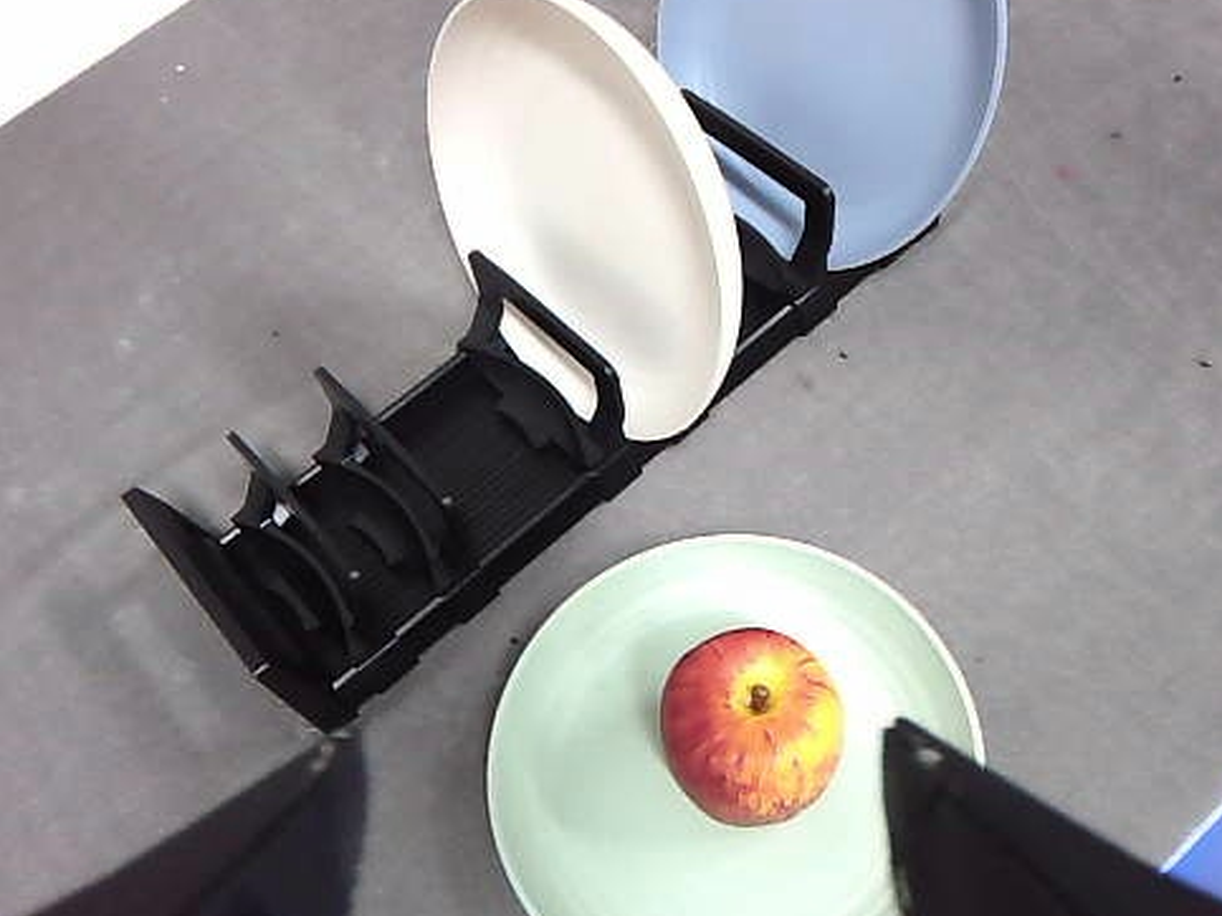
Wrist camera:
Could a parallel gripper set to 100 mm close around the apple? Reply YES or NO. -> YES
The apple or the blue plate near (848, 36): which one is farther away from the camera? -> the blue plate
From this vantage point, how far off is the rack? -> 541 mm
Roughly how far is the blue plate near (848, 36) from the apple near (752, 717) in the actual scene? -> 326 mm
